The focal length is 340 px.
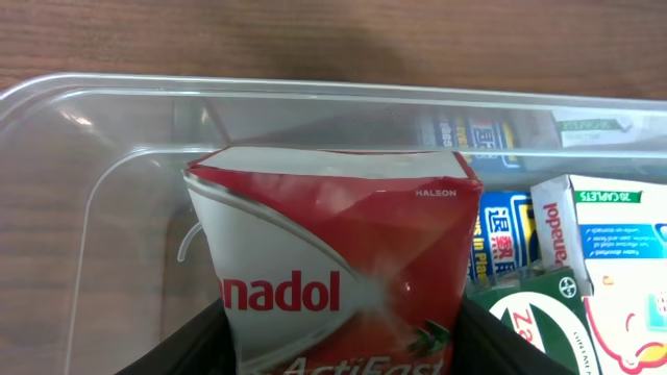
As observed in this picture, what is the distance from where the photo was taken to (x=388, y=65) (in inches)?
8.20

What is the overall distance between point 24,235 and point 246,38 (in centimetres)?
14.6

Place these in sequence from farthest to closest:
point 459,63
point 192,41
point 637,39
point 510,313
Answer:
point 637,39 > point 459,63 > point 192,41 > point 510,313

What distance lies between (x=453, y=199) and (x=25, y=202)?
7.28 inches

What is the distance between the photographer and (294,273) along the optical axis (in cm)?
7.2

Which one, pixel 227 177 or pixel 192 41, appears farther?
pixel 192 41

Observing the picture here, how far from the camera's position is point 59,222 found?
153 millimetres

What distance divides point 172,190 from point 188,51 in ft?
0.258

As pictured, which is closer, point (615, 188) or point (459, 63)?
point (615, 188)

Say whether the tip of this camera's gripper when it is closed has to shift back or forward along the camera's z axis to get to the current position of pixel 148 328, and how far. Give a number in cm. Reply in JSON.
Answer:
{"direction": "forward", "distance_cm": 5.5}

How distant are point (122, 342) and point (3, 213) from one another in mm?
79

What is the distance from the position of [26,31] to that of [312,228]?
201mm

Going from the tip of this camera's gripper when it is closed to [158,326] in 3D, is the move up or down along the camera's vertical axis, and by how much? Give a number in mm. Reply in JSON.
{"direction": "down", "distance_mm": 29}

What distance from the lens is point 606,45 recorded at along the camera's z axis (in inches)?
9.85

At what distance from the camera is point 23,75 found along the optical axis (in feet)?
0.541

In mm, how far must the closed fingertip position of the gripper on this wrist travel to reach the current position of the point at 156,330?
102

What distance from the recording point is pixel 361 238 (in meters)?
0.072

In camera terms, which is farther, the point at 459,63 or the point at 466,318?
the point at 459,63

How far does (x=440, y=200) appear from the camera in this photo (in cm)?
7.2

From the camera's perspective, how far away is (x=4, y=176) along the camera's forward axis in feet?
0.503

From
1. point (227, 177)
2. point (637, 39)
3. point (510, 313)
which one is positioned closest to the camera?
point (227, 177)

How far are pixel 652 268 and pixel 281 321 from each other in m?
0.156

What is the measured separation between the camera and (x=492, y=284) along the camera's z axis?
140 millimetres

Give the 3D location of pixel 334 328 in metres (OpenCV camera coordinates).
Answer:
(-0.001, 0.031, 0.074)

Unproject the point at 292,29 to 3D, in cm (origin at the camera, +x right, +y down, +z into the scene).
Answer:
(-2.6, -9.4, 20.1)

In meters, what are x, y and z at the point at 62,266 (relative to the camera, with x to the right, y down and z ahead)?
(-0.123, 0.035, 0.150)

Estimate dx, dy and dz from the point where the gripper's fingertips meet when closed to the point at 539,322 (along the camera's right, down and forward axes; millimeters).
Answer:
(79, 18, 34)
